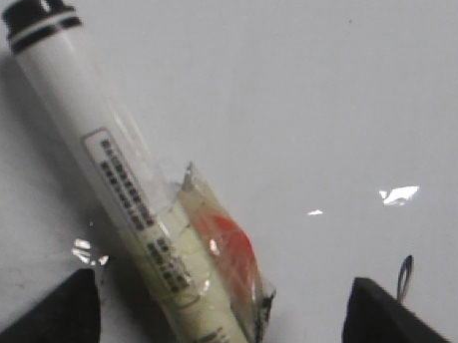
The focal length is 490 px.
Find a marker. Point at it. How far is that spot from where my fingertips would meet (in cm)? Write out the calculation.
Where the fingertips would meet: at (221, 311), depth ~ 11.6 cm
Marker: at (50, 46), depth ~ 9.4 cm
Forward = object depth - fingertip depth = 9.4 - 11.6 = -2.2 cm
Right of the fingertips ~ -3.2 cm
Down from the fingertips ~ -5.7 cm
Distance = sqrt(forward**2 + right**2 + down**2) = sqrt((-2.2)**2 + (-3.2)**2 + (-5.7)**2) = 6.9 cm
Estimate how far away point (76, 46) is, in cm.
9.6
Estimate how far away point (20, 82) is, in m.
0.108
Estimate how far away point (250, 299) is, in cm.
12.0
